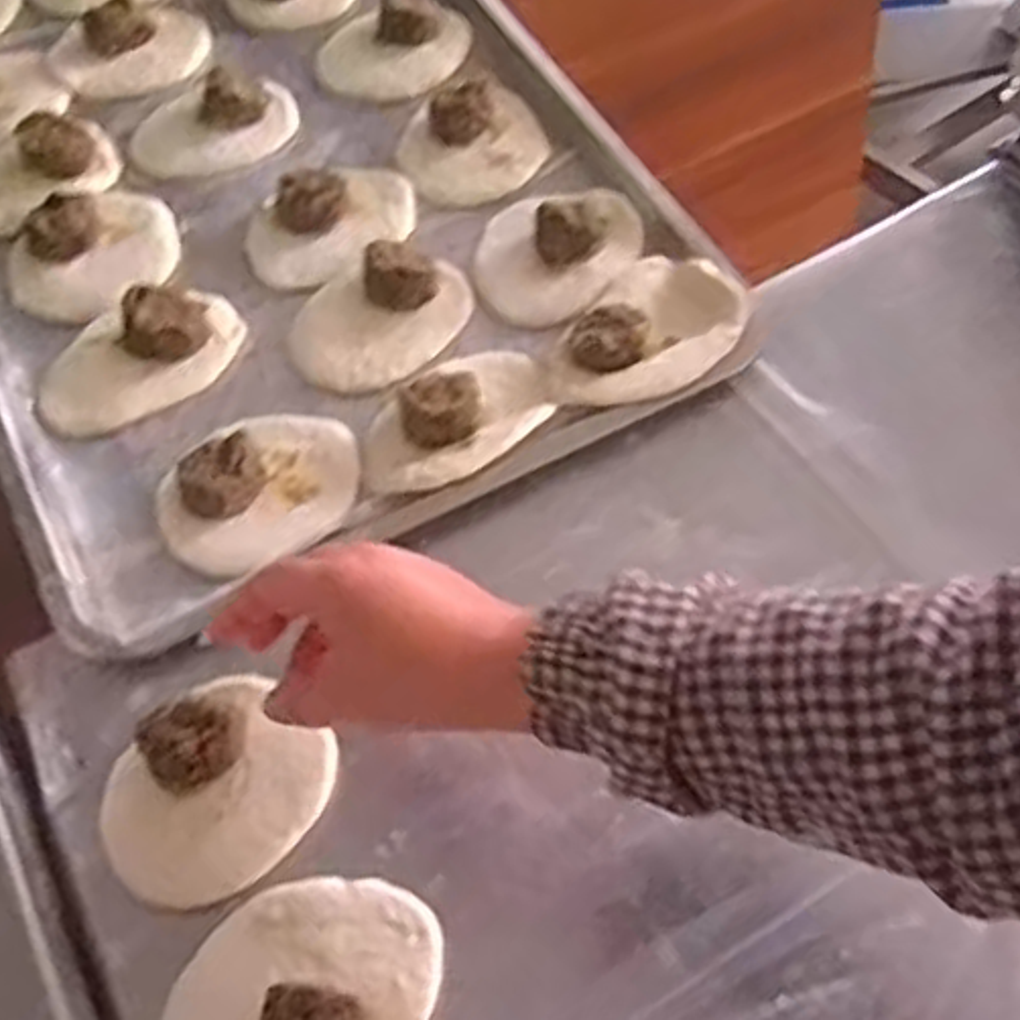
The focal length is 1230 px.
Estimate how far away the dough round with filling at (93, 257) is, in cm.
70.6
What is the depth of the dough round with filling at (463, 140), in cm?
76.5
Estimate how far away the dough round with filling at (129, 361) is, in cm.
67.1
